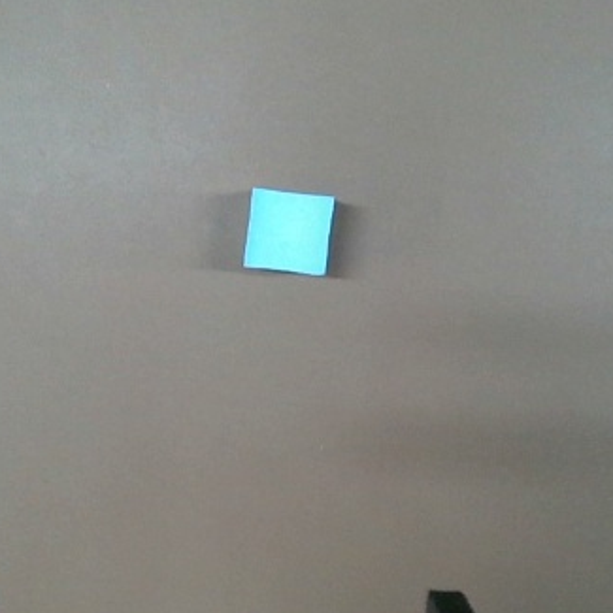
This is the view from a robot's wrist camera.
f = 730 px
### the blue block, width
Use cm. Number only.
6.0

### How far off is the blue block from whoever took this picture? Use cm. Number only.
53.7

